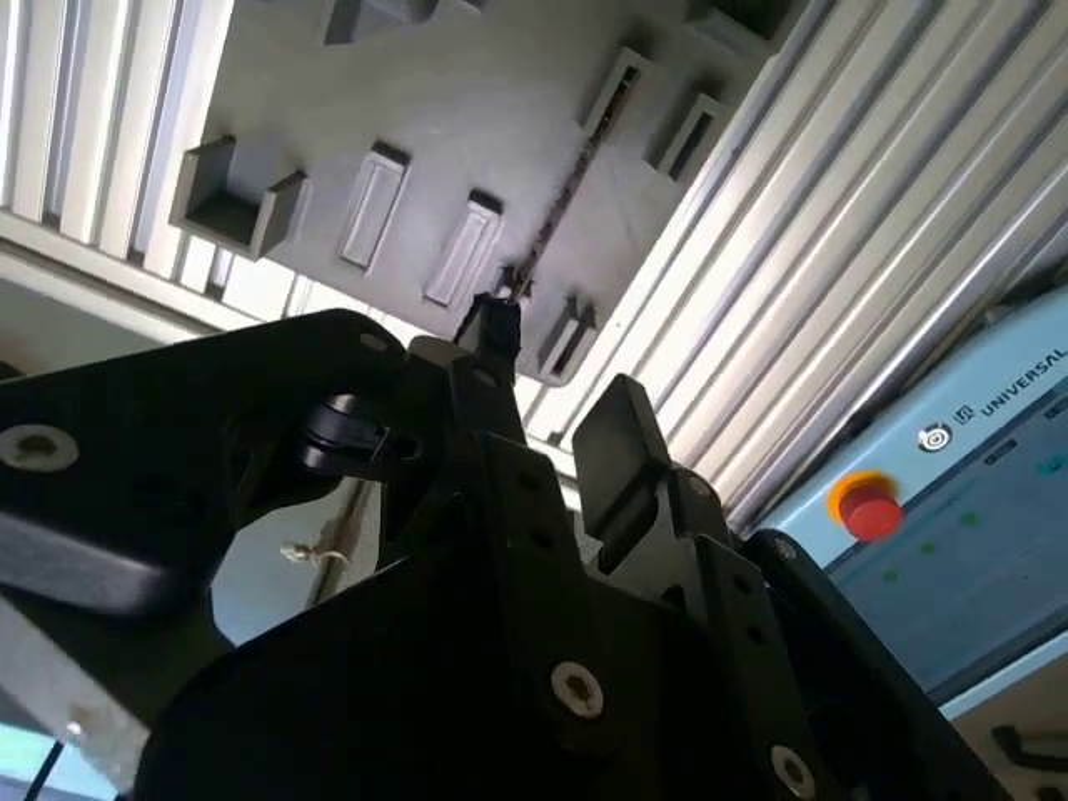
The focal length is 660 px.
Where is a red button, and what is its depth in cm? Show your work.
Pixel: (873, 516)
Edges: (857, 485), (884, 538)
Span in the image = sqrt((884 - 857)^2 + (538 - 485)^2) = 59 px
True span: about 3.1 cm
Distance from the camera = focal length * true span / span in the image = 660 * 3.1 / 59 = 34.7 cm
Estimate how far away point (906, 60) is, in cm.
28.2
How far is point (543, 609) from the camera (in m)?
0.069
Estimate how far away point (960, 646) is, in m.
0.423
